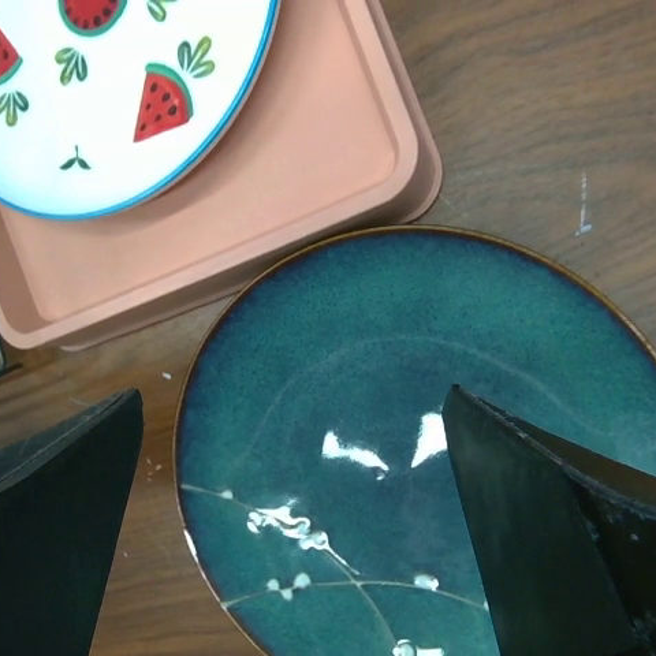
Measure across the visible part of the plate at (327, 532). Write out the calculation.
Physical size ≈ 21.1 cm
Edge pixels: (218, 598), (592, 289)
Size in pixels = √((592 − 218)² + (598 − 289)²) = 485 px
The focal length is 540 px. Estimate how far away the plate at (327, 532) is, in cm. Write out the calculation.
Depth = focal length × physical size ÷ size in pixels = 540 × 21.1 ÷ 485 = 23.5 cm
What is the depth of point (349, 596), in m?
0.251
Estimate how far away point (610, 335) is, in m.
0.191
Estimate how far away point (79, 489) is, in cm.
10.7
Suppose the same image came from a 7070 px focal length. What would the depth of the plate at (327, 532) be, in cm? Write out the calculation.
Depth = focal length × physical size ÷ size in pixels = 7070 × 21.1 ÷ 485 = 307.6 cm
